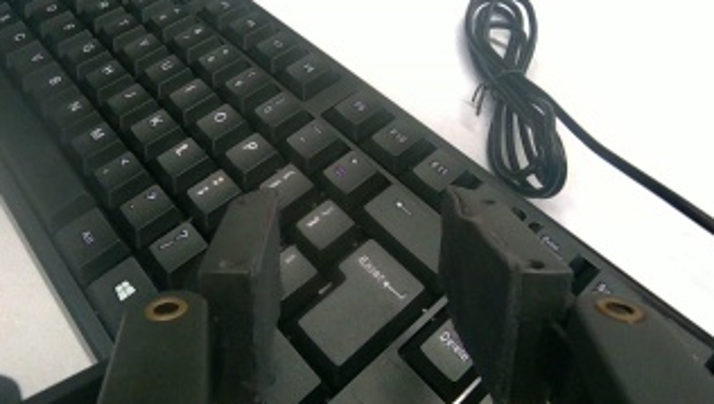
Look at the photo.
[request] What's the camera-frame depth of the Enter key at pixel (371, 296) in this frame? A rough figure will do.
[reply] 14 centimetres.
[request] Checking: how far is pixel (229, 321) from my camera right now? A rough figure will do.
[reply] 7 centimetres.
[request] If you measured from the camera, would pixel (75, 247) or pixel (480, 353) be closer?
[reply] Pixel (480, 353).
